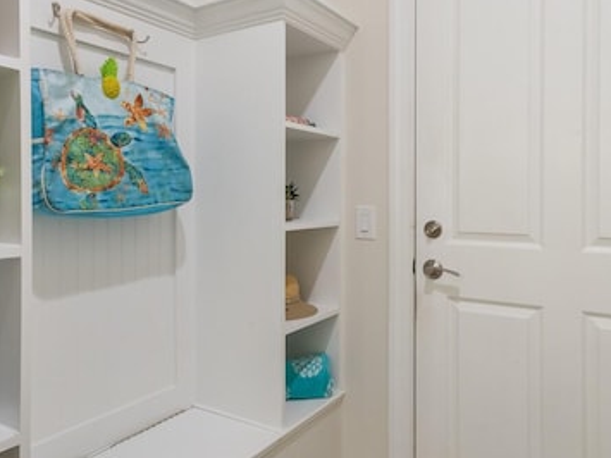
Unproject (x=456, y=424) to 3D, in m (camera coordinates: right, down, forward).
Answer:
(0.50, 0.64, 1.74)

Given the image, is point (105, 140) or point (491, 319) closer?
point (105, 140)

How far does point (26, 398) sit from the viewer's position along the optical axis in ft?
3.00

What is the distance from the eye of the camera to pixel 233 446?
1516 mm

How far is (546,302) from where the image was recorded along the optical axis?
1573mm

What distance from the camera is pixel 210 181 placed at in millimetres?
1689

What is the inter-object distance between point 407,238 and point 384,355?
1.40ft

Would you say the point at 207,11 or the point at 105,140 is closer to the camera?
the point at 105,140

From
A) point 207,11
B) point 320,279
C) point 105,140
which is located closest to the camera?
point 105,140

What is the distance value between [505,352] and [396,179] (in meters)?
0.65

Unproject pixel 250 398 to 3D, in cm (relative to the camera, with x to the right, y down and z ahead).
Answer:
(-18, 54, 165)

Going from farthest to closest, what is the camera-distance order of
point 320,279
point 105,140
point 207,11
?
point 320,279 → point 207,11 → point 105,140

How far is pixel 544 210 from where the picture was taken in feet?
5.09

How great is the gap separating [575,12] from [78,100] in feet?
4.62

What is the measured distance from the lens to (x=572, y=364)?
1553 millimetres

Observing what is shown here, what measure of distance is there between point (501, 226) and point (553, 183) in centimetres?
20

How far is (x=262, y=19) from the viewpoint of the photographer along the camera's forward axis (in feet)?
5.04

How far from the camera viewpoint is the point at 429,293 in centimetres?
175

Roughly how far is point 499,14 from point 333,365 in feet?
4.40

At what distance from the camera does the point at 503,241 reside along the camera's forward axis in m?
1.62

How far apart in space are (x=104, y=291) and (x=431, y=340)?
3.51 feet

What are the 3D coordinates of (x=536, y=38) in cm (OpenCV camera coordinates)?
(70, -58, 152)

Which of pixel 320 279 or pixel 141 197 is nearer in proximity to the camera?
pixel 141 197
